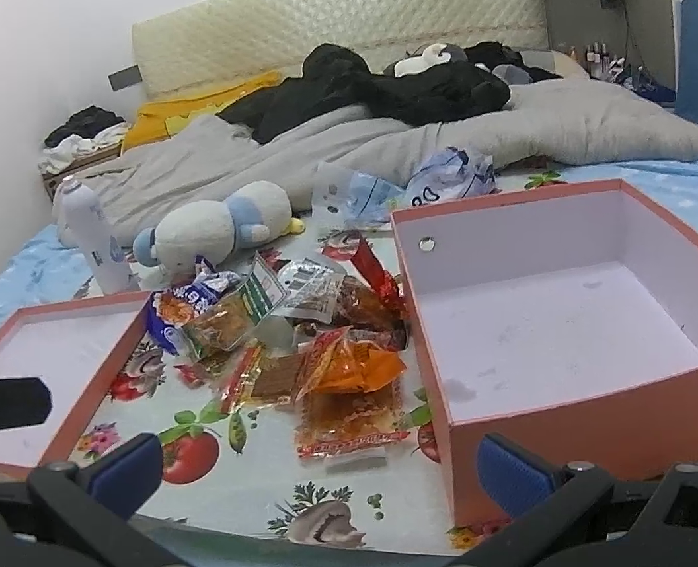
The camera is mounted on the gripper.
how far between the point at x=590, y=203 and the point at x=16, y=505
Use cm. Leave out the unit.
62.6
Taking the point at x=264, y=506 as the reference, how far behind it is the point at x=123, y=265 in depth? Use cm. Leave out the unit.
32.8
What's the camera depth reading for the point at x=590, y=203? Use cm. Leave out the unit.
55.7
